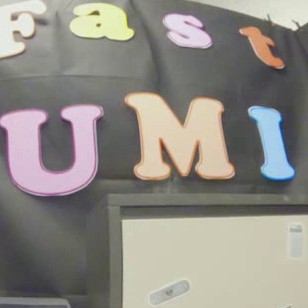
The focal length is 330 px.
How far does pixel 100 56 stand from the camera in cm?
69.4

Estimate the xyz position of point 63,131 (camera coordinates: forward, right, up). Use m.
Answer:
(0.623, -0.171, 0.052)

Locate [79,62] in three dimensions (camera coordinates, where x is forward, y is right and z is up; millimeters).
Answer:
(677, -142, 233)

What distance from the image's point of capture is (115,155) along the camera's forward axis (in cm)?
62.6

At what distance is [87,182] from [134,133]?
0.477ft

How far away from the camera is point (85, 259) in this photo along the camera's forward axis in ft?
1.80

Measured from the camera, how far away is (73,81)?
0.66 metres

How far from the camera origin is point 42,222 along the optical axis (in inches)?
21.82

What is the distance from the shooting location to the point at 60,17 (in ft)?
2.35

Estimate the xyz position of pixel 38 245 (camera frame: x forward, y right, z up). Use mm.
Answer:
(537, -206, -189)

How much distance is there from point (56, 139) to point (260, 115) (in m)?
0.47

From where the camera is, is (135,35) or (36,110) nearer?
(36,110)

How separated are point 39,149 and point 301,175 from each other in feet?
1.95

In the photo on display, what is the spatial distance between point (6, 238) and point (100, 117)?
327mm

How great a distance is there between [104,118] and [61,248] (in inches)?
11.86

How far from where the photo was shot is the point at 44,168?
1.942ft

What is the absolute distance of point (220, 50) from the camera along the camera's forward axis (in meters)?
0.80

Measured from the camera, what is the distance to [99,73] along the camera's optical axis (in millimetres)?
675

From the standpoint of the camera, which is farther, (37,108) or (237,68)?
(237,68)

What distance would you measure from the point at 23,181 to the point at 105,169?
159mm
